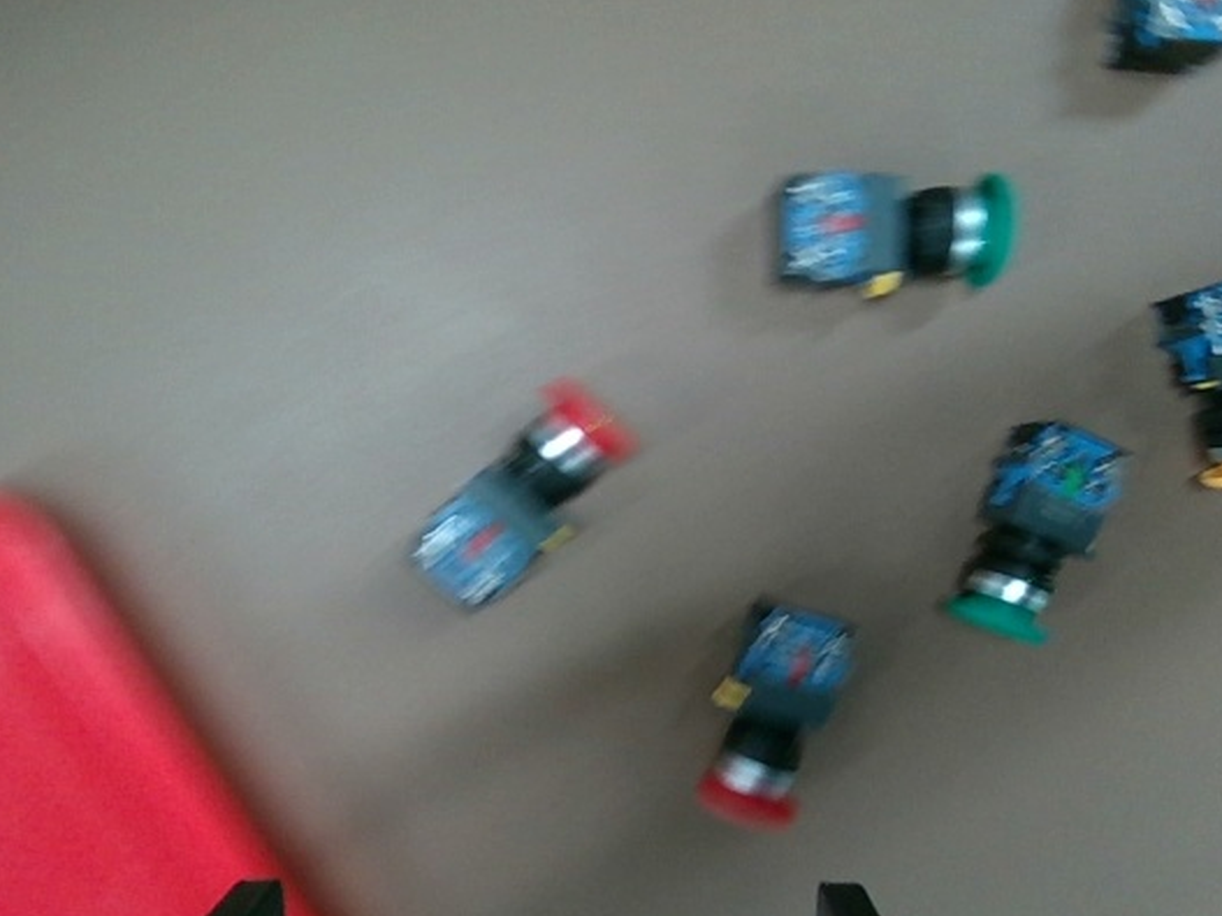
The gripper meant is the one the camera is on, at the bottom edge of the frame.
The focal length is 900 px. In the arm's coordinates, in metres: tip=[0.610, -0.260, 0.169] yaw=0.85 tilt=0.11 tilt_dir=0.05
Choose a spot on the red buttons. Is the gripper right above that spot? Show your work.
Red buttons: pixel (515, 497)
Where the gripper would land: (545, 650)
Offset right in the picture ≈ -0.008 m
Offset up in the picture ≈ 0.061 m
Picture right, in the arm's axes = (cos(yaw), sin(yaw)) = (cos(0.85), sin(0.85)) = (0.660, 0.751)
Picture up, in the arm's axes = (-sin(yaw), cos(yaw)) = (-0.751, 0.660)
Move = offset right × picture right + offset up × picture up = -0.008 × (0.660, 0.751) + 0.061 × (-0.751, 0.660) = (-0.051, 0.034) m
New position = tip + move = (0.610, -0.260) + (-0.051, 0.034) = (0.559, -0.226) m
Distance to move = √((-0.051)² + 0.034²) = 0.061 m
Lined up (within 0.02 m)? 0.061 ≥ 0.02, so no
